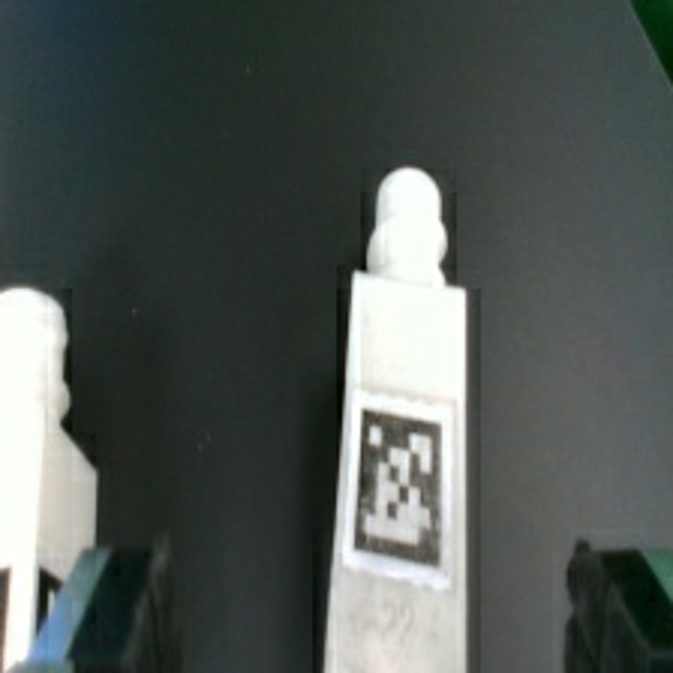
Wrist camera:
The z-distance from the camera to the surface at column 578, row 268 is 6.4 inches.
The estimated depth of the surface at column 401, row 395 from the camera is 4.7 inches.
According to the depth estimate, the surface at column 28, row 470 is 4.6 inches from the camera.
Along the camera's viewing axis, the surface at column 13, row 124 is 7.3 inches out.
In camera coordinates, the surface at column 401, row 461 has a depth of 4.5 inches.
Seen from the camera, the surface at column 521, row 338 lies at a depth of 6.2 inches.
